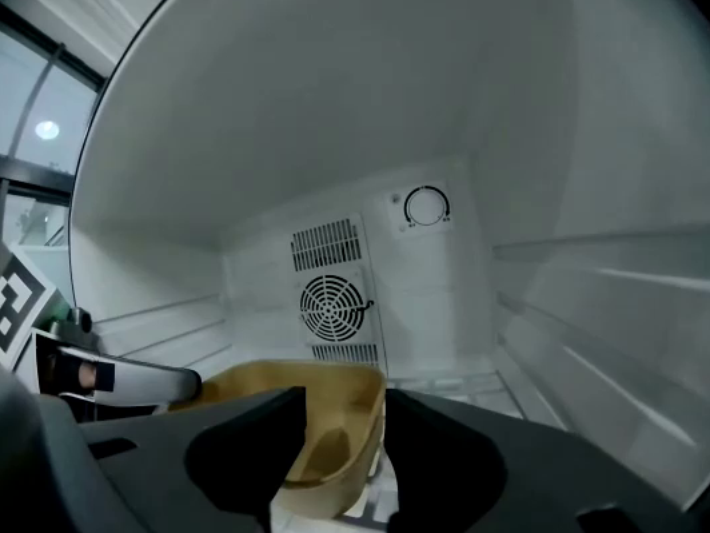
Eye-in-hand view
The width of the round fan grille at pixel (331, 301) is 0.078 m.
